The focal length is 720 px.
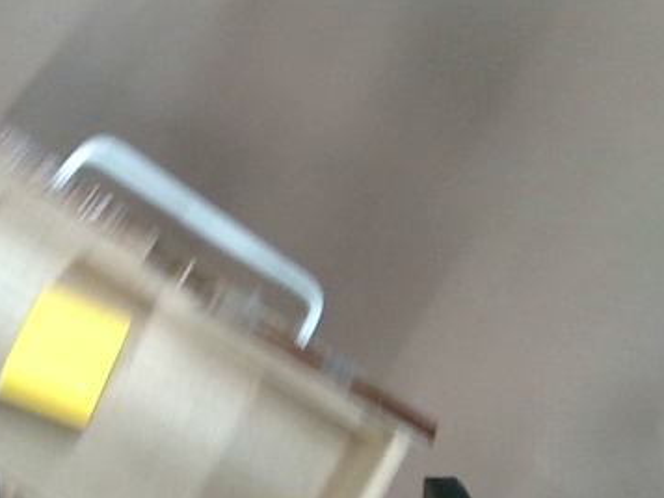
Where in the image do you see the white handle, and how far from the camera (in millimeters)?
[205, 227], 546 millimeters

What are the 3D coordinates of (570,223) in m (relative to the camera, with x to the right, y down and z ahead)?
(0.206, -0.022, 0.653)

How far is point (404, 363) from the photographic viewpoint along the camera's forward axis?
59.9cm

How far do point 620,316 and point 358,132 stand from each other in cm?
29.0

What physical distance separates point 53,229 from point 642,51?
1.817 feet

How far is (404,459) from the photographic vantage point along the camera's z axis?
0.597 metres

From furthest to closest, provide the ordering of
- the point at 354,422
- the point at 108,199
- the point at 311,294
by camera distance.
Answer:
the point at 311,294 → the point at 108,199 → the point at 354,422

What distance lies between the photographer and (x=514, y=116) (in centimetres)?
63.8

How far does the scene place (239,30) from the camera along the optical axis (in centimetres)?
55.8

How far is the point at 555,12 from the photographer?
65.3 centimetres

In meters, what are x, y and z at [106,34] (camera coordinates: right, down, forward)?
(-0.169, -0.161, 0.524)

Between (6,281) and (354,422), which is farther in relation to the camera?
(354,422)

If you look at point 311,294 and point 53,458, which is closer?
point 53,458

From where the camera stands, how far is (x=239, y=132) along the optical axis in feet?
1.826

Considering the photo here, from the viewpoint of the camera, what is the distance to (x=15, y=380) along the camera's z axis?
359mm

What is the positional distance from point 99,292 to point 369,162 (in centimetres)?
27.2

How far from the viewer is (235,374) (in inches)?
16.55

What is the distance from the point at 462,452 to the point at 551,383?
101 millimetres
